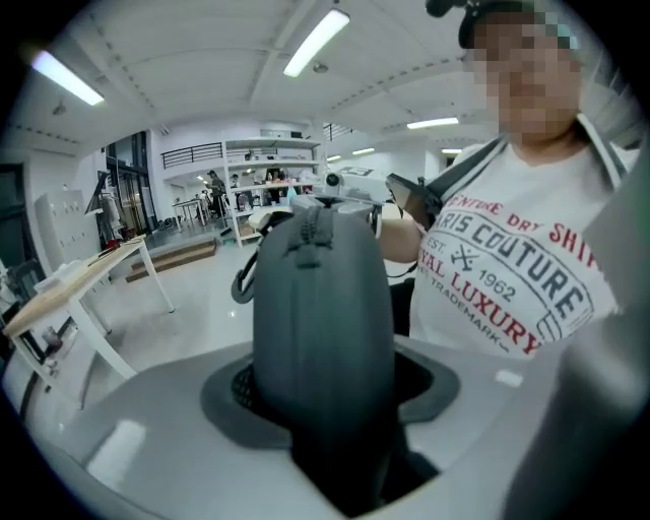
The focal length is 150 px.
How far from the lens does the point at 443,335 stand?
0.196 metres

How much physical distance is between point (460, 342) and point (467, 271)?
0.348ft

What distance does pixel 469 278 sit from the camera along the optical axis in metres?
0.157

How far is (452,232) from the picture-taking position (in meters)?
0.195

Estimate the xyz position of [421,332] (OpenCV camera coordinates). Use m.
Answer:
(0.182, 0.144, 0.252)

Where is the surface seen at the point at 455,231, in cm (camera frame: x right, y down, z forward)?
(19.2, -4.2, 19.0)

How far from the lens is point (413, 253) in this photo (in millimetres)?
336

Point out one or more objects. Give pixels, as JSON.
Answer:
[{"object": "case", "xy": [319, 326]}]

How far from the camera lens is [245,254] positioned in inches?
85.55

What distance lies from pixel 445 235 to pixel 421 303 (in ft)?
0.435

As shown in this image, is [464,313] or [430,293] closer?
[464,313]

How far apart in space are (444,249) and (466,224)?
5.0 centimetres

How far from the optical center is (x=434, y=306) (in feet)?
0.725

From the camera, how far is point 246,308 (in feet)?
4.169

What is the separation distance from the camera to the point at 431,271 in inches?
9.01

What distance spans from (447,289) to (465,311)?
0.136ft
